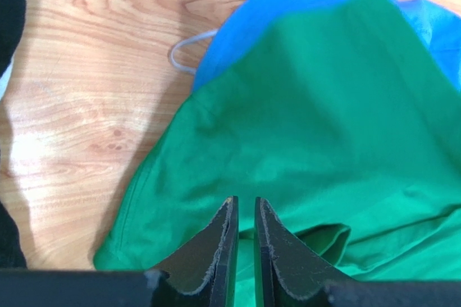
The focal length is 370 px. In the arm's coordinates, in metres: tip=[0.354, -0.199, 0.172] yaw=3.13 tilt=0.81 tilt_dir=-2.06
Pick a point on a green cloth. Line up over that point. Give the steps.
Green cloth: at (334, 129)
Spot straight below the gripper: (162, 154)
Error right in the picture ≈ 0.097 m
Error up in the picture ≈ 0.023 m
Picture right, in the arm's axes = (cos(yaw), sin(yaw)) = (cos(3.13), sin(3.13)) = (-1.000, 0.012)
Picture up, in the arm's axes = (-sin(yaw), cos(yaw)) = (-0.012, -1.000)
Move = error right × picture right + error up × picture up = 0.097 × (-1.000, 0.012) + 0.023 × (-0.012, -1.000) = (-0.097, -0.022) m
New position = tip + move = (0.354, -0.199) + (-0.097, -0.022) = (0.257, -0.221) m
Length of the move = √((-0.097)² + (-0.022)²) = 0.099 m
Lined up to begin with (within 0.02 m)? 0.099 ≥ 0.02, so no
